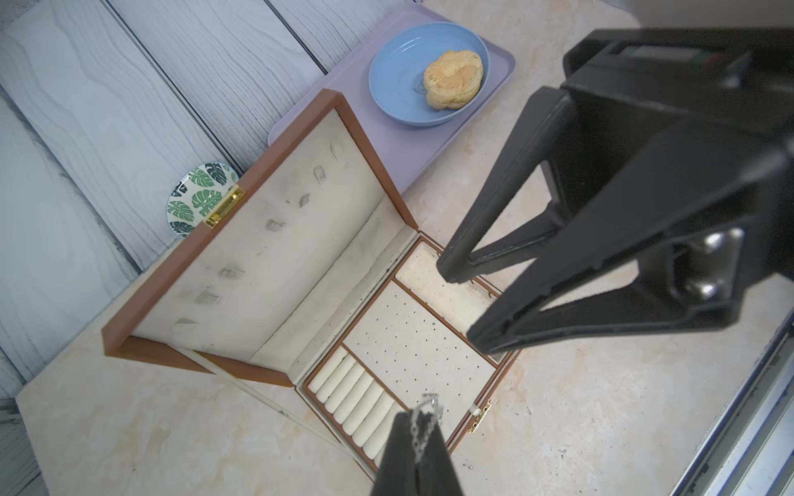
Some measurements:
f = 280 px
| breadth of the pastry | 9 centimeters |
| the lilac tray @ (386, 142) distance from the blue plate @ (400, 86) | 11 centimeters |
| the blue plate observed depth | 48 centimeters |
